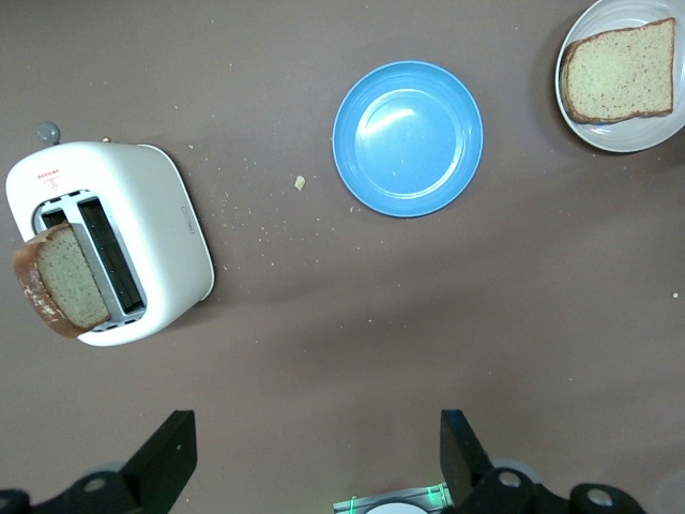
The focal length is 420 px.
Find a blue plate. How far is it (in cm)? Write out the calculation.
Pixel: (408, 129)
Edges: (353, 193), (462, 84)
Size in pixels = √((462 - 353)² + (193 - 84)²) = 154 px
Real size ≈ 19.8 cm
Distance from the camera = focal length × real size / size in pixels = 420 × 19.8 / 154 = 54.0 cm
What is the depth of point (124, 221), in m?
0.433
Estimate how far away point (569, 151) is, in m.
0.572
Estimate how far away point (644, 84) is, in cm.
53.3
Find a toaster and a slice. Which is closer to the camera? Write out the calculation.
Toaster: pixel (120, 193), depth ≈ 43.0 cm
Slice: pixel (617, 72), depth ≈ 53.0 cm
Depths: 43.0 < 53.0
Closer to the camera: toaster
